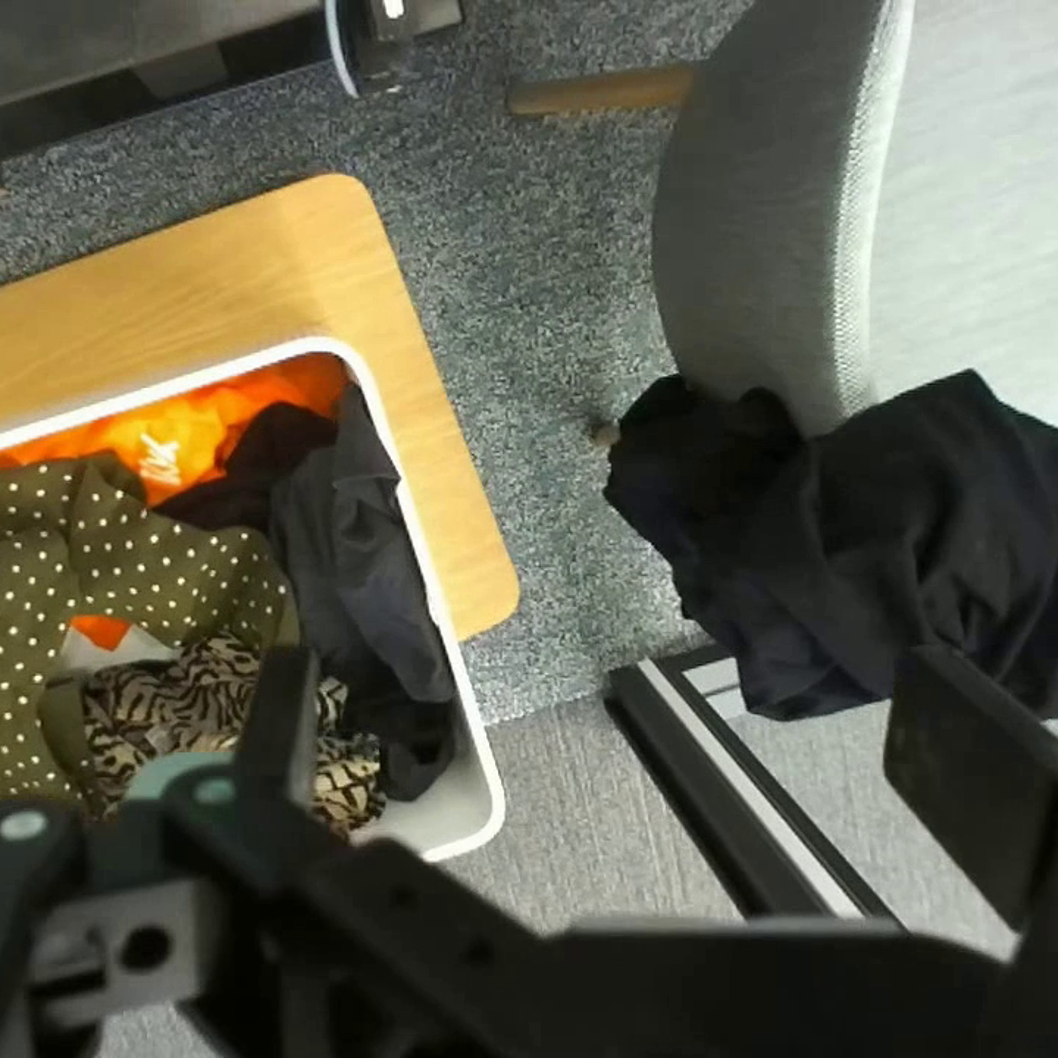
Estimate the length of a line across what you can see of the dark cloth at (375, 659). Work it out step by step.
Real span ≈ 20.4 cm
Edge pixels: (319, 448), (411, 796)
Span in the image = sqrt((411 - 319)^2 + (796 - 448)^2) = 360 px
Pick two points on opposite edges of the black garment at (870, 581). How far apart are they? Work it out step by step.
Real span ≈ 14.5 cm
Edge pixels: (869, 409), (871, 700)
Span in the image = sqrt((871 - 869)^2 + (700 - 409)^2) = 291 px
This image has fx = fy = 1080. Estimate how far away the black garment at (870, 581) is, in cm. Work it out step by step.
Depth = focal length * real span / span in the image = 1080 * 14.5 / 291 = 53.8 cm
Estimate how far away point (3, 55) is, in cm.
47.1
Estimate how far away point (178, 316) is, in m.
0.636
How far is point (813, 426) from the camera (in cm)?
60.3
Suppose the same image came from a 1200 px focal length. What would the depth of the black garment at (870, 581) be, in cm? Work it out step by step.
Depth = focal length * real span / span in the image = 1200 * 14.5 / 291 = 59.8 cm
